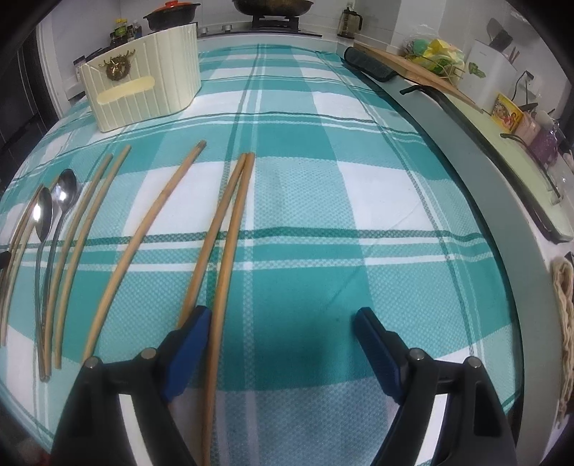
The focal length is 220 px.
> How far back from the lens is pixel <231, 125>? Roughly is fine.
Estimated at 211 millimeters.
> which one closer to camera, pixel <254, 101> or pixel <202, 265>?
Pixel <202, 265> is the nearer one.
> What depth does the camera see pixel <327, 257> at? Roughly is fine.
Somewhere near 139 millimeters.
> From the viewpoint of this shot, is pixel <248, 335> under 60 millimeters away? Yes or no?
no
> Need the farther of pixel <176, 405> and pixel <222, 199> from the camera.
It's pixel <222, 199>.
